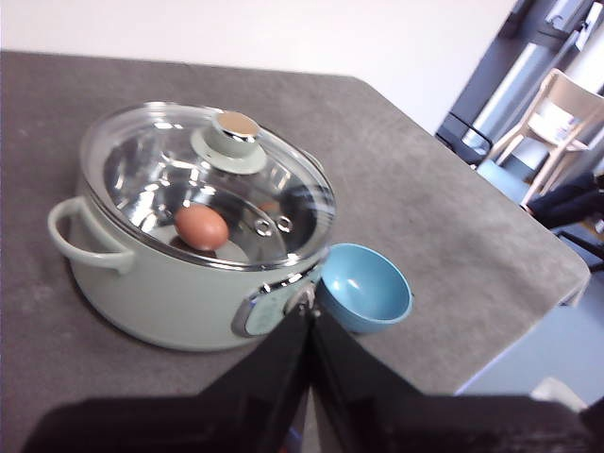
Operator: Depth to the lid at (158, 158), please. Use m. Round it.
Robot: 0.45 m
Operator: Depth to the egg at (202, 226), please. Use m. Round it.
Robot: 0.43 m
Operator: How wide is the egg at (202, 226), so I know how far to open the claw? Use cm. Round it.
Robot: 6 cm
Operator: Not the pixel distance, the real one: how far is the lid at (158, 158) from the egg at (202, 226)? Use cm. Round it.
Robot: 9 cm
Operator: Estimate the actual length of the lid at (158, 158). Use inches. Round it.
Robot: 9 in
